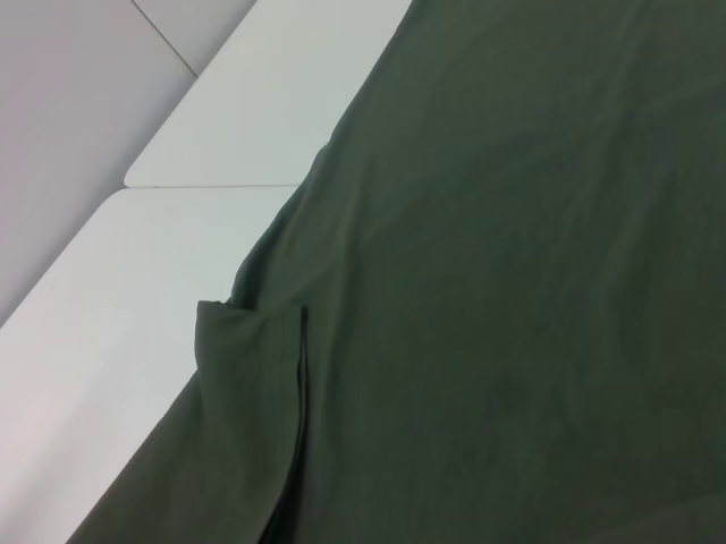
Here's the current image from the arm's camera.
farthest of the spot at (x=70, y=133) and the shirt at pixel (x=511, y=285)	spot at (x=70, y=133)
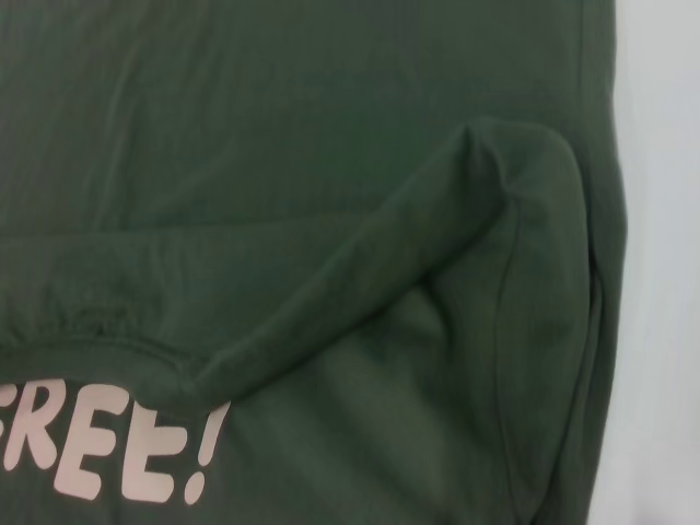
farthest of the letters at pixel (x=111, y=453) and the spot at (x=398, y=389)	letters at pixel (x=111, y=453)
